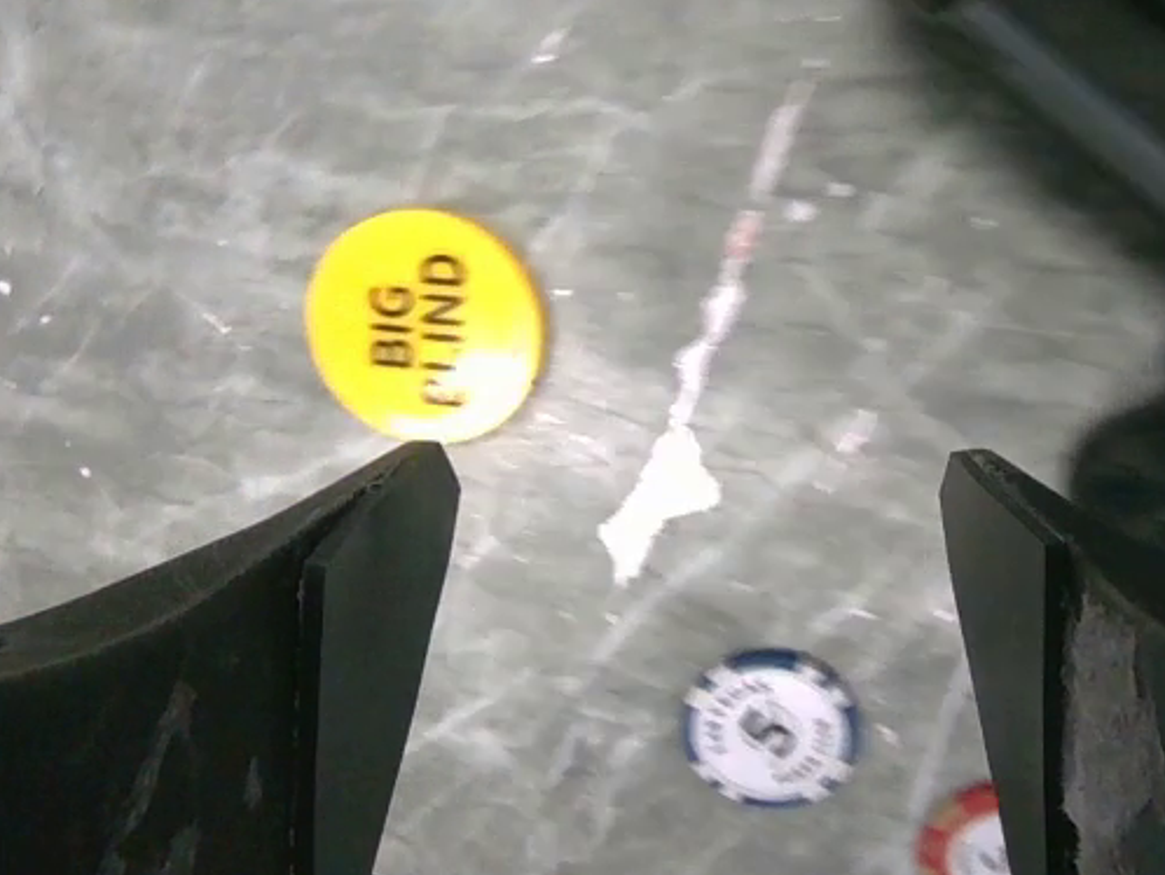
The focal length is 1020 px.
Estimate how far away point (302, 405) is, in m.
0.222
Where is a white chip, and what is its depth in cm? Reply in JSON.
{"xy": [773, 726], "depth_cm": 23.2}
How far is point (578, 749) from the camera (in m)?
0.239
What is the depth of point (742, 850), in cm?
24.3
